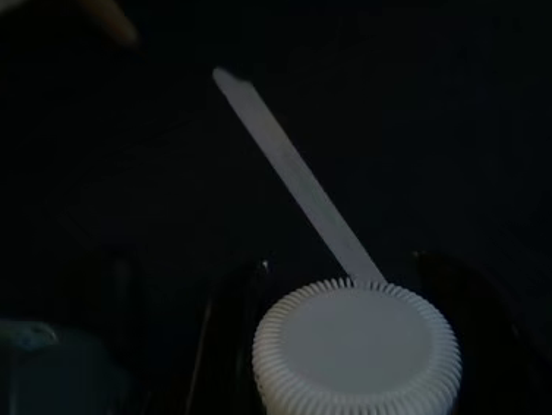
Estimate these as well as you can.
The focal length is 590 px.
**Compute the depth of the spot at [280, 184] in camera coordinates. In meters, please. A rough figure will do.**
About 0.65 meters

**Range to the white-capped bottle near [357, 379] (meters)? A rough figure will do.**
About 0.07 meters

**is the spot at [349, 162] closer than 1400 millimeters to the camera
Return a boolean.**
True

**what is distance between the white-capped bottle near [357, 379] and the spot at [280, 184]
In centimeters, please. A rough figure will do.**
About 58 centimeters

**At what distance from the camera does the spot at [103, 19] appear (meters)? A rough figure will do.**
About 0.57 meters

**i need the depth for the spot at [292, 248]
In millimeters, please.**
About 647 millimeters

